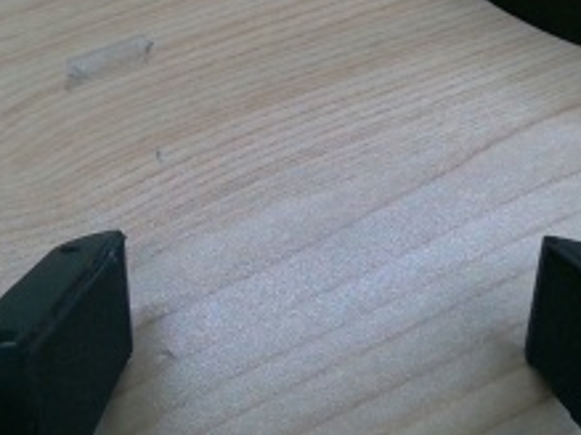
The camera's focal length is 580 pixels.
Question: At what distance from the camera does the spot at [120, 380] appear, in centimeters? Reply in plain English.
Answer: Somewhere near 10.2 cm.

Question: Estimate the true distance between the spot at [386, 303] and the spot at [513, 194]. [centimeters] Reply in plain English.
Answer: ~3.8 cm

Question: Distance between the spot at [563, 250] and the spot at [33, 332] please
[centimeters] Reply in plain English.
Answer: About 7.1 cm.

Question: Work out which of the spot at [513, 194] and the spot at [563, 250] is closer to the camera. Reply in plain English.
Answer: The spot at [563, 250], it seems.

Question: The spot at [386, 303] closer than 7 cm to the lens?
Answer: No

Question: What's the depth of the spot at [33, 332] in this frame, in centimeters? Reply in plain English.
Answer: 6.1 cm from the camera.

